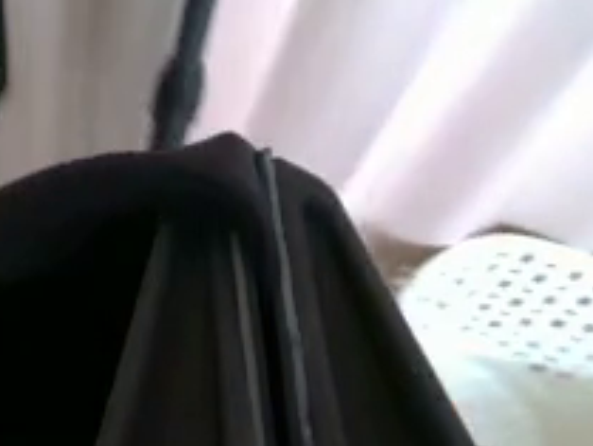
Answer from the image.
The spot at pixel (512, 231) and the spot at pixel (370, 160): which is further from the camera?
the spot at pixel (512, 231)
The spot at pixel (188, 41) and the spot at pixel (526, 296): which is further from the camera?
the spot at pixel (526, 296)
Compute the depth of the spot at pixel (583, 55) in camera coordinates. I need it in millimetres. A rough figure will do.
approximately 921 mm
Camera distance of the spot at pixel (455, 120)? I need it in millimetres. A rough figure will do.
approximately 1046 mm
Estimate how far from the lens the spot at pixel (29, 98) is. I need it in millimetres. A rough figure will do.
approximately 982 mm
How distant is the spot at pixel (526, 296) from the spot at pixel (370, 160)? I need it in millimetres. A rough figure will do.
approximately 470 mm
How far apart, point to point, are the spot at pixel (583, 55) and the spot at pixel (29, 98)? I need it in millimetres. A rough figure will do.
approximately 561 mm
